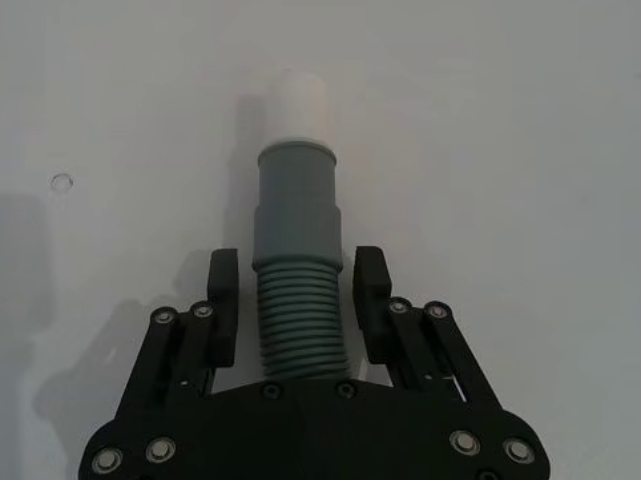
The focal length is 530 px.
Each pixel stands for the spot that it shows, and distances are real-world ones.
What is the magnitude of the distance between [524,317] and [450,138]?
0.066 meters

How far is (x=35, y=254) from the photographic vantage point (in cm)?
15.5

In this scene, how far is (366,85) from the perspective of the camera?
0.191 metres

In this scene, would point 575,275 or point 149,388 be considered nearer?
point 149,388

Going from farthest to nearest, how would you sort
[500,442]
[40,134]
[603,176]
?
[603,176]
[40,134]
[500,442]

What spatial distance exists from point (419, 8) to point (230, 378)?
15.7 cm

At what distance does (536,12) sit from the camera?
0.720 feet

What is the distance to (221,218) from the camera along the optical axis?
0.555 ft

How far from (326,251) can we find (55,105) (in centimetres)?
10.4

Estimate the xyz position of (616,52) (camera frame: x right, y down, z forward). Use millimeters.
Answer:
(122, -78, 221)

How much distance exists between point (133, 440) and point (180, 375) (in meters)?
0.025

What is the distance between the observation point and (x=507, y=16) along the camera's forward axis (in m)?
0.214

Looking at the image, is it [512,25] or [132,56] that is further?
[512,25]

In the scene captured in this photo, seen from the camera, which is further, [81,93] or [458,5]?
[458,5]

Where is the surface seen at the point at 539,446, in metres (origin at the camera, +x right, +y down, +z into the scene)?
(0.040, 0.038, 0.102)

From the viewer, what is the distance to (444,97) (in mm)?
195

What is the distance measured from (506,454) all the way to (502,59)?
6.16 inches

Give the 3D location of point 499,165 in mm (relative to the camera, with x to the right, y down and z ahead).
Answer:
(63, -27, 191)

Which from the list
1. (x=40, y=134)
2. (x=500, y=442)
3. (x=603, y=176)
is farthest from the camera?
(x=603, y=176)

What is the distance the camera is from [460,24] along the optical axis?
208mm

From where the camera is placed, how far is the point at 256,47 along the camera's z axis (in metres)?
0.188

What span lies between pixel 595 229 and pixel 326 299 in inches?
4.15

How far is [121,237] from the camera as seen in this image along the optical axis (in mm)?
161
